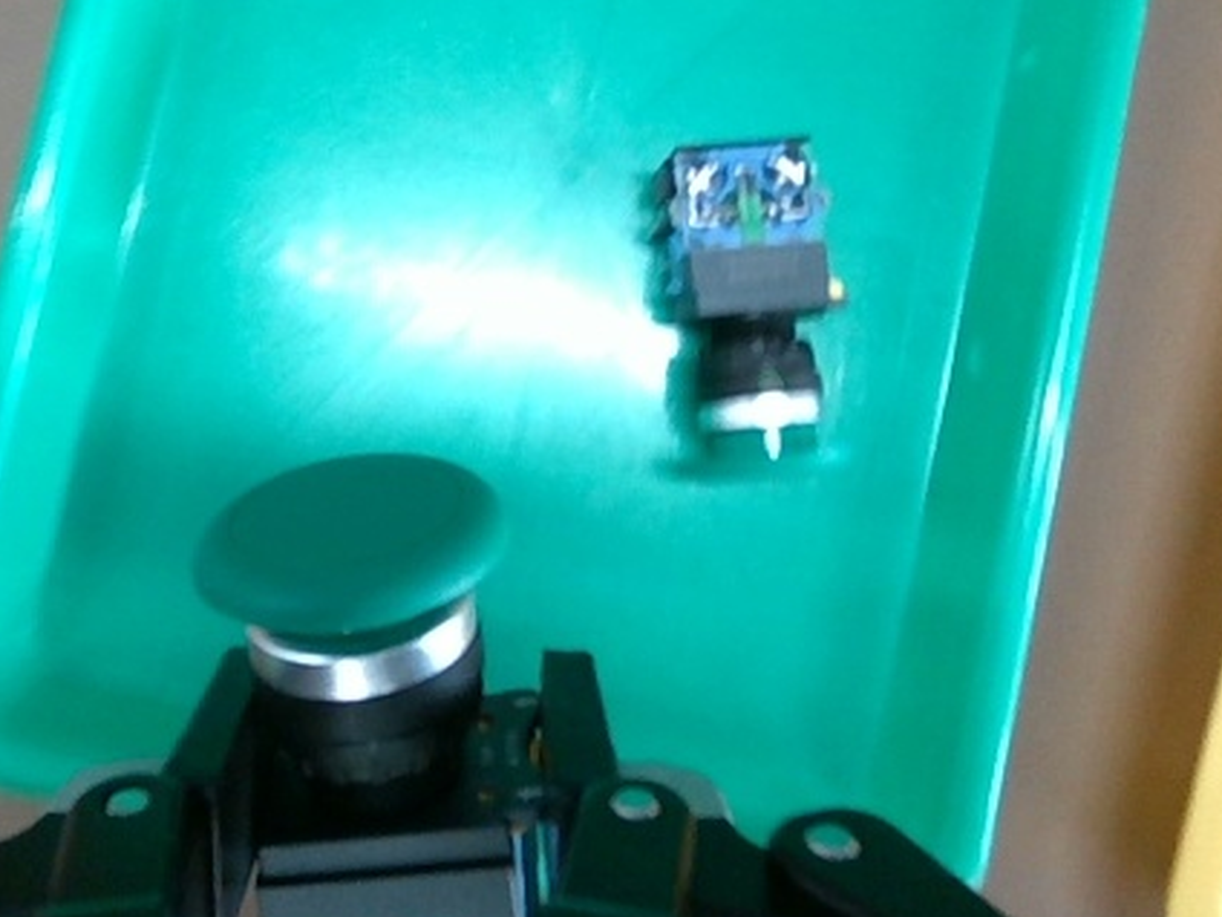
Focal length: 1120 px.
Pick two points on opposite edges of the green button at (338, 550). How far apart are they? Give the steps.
True size ≈ 4.0 cm
Endpoints: (197, 550), (497, 550)
Apparent size = 497 − 197 = 300 px
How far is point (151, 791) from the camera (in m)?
0.118
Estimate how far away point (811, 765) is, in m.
0.279
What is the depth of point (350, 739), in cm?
13.3
